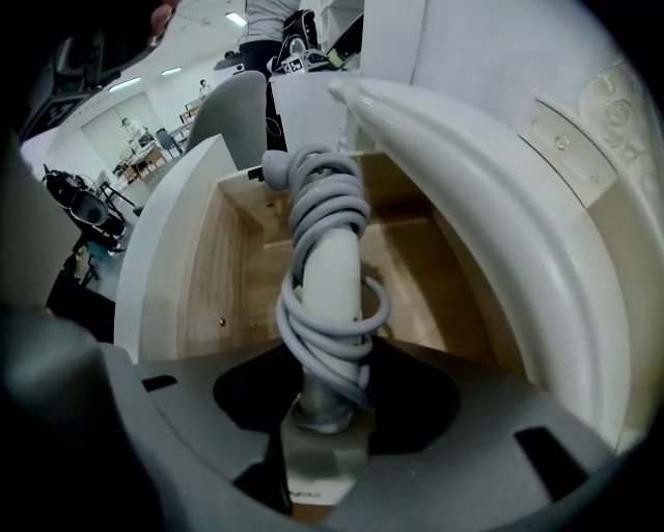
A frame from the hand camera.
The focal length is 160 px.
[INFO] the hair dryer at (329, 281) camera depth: 79 mm
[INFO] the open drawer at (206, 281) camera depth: 93 mm
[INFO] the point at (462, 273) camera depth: 160 mm
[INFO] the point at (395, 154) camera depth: 74 mm
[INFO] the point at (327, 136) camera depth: 657 mm
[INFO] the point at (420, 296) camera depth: 150 mm
